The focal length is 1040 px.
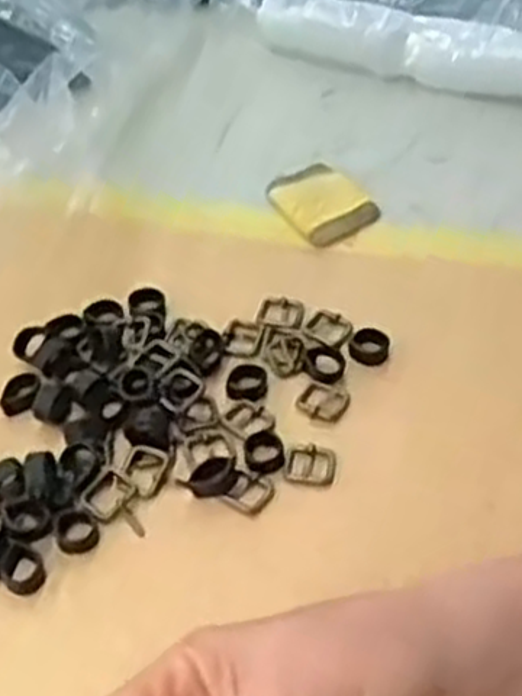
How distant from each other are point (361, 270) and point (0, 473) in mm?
210

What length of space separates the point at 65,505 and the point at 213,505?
2.46 inches

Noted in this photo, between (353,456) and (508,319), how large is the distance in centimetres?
11.4

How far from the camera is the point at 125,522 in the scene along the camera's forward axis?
17.67 inches

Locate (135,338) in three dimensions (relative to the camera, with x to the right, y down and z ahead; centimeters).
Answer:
(-6.0, -0.4, 50.9)

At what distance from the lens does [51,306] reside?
53.5cm

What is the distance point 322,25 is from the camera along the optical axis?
669mm

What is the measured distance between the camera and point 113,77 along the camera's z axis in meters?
0.619

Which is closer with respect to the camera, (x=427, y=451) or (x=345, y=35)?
(x=427, y=451)

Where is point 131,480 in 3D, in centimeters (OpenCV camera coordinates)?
(-5.7, 5.8, 46.2)

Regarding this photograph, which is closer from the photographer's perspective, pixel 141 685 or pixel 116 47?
pixel 141 685

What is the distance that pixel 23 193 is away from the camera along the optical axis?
52.0cm

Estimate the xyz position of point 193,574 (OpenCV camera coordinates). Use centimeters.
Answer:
(-2.8, 9.4, 43.2)

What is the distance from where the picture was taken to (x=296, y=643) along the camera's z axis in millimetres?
300

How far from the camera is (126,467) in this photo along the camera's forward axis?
46.5cm

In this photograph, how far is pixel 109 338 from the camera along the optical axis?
0.505 metres

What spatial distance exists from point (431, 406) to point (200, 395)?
4.31 inches

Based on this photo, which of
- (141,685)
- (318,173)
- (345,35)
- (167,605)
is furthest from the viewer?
(345,35)

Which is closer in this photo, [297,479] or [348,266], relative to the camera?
[297,479]

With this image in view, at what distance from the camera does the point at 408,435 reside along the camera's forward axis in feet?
1.567

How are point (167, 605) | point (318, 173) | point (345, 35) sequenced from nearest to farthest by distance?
point (167, 605), point (318, 173), point (345, 35)

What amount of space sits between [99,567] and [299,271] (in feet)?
0.629

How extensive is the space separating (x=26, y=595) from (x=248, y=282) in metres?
0.200
